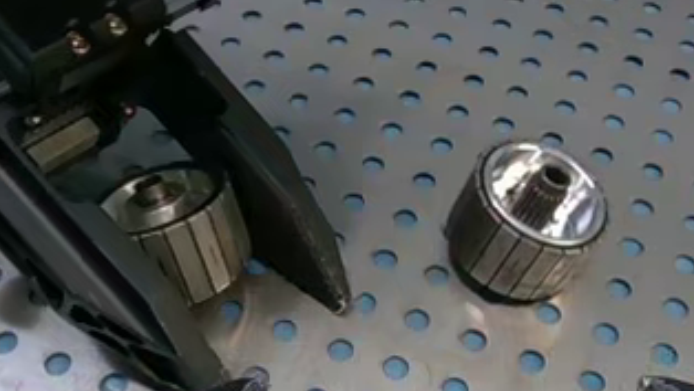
Operator: Tell me how wide the metal roller at (x=527, y=219) is. Answer in cm.
Robot: 3.5
